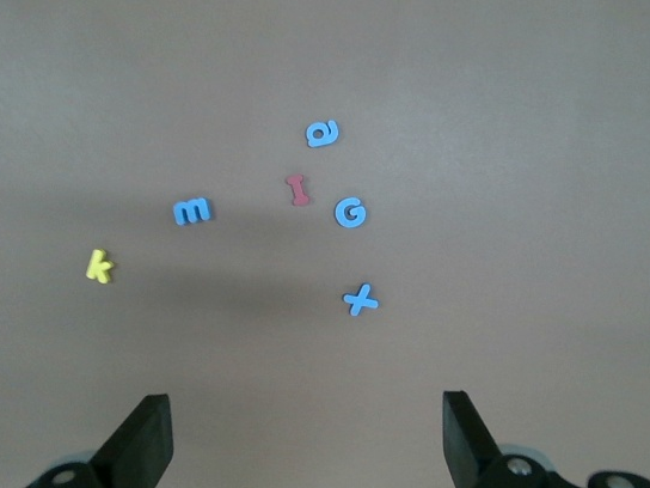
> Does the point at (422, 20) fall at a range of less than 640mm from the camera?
yes
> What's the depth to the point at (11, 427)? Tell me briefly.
It's about 547mm away.
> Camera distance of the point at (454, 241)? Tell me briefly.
Estimated at 491mm.
